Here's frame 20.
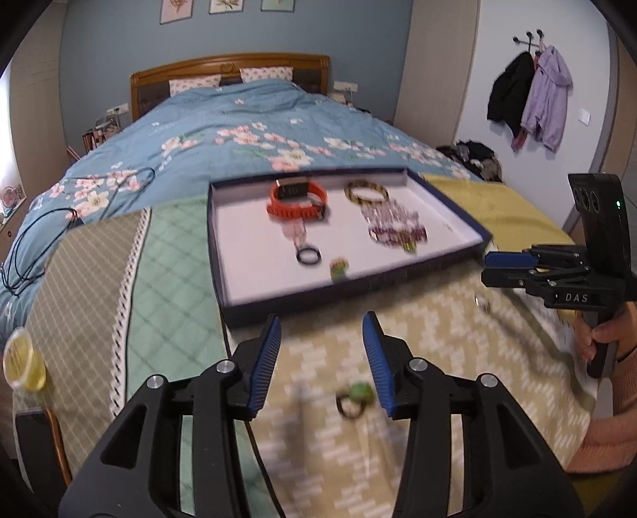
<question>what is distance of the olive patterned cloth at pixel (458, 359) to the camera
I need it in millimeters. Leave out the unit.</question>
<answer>159</answer>
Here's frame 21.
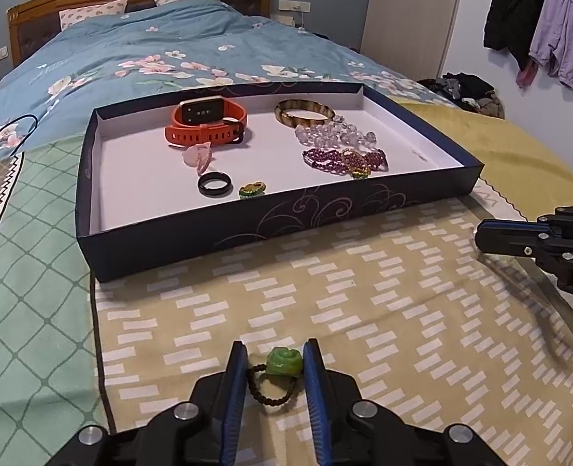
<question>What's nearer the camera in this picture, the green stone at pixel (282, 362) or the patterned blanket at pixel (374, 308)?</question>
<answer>green stone</answer>
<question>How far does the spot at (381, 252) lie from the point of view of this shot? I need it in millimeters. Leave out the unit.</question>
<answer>183</answer>
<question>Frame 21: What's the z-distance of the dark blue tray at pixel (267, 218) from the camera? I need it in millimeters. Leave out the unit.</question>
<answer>167</answer>
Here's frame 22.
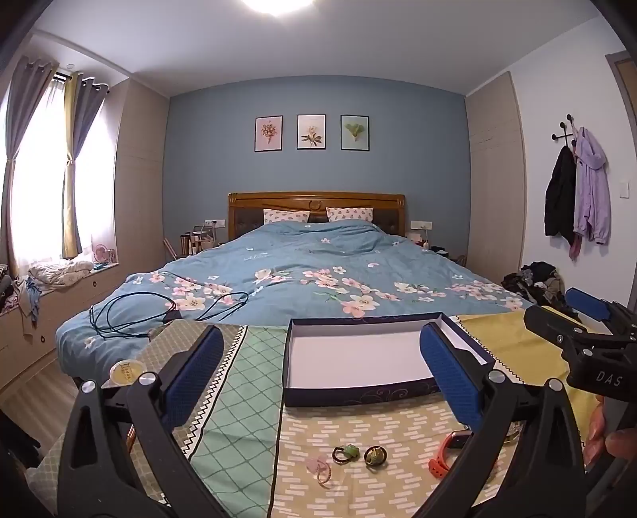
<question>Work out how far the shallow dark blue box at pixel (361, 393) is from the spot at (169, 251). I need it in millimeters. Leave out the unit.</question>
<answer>2920</answer>
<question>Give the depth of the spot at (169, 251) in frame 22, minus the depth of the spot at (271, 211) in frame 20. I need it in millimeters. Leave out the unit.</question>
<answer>2252</answer>
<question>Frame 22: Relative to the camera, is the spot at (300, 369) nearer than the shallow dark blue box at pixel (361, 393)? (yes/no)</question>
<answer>no</answer>
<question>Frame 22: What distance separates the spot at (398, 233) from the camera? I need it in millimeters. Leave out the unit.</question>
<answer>2378</answer>
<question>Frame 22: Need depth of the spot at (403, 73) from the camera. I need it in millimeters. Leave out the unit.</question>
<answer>1967</answer>
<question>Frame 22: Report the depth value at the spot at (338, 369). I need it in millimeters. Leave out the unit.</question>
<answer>327</answer>
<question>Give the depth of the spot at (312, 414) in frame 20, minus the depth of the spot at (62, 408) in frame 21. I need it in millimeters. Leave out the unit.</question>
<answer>34</answer>
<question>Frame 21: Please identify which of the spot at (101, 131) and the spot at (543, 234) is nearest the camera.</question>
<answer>spot at (543, 234)</answer>
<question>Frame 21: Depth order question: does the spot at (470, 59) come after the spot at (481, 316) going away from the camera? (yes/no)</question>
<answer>yes</answer>
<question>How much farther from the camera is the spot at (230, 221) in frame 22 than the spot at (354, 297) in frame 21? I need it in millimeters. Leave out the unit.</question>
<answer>2233</answer>
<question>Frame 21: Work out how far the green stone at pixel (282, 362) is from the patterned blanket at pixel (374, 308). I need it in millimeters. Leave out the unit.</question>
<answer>60</answer>
